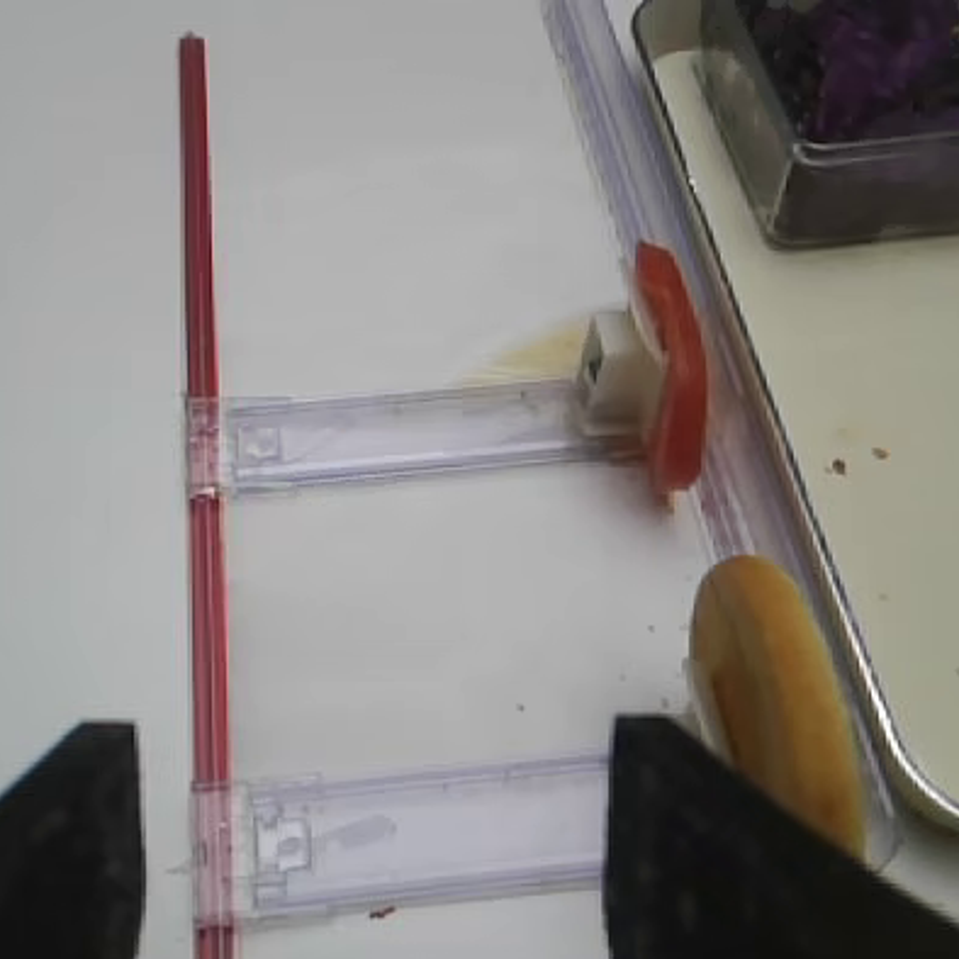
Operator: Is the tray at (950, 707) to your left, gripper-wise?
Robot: no
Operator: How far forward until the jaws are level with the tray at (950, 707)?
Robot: 0.182 meters
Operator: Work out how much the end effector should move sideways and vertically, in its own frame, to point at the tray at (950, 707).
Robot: 0.159 meters to the right; 0.094 meters down
